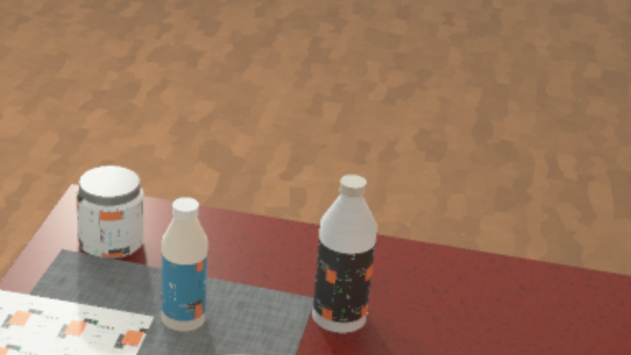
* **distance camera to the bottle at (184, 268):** 4.4 ft
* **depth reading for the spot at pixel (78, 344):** 4.4 ft
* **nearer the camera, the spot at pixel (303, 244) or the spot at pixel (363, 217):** The spot at pixel (363, 217)
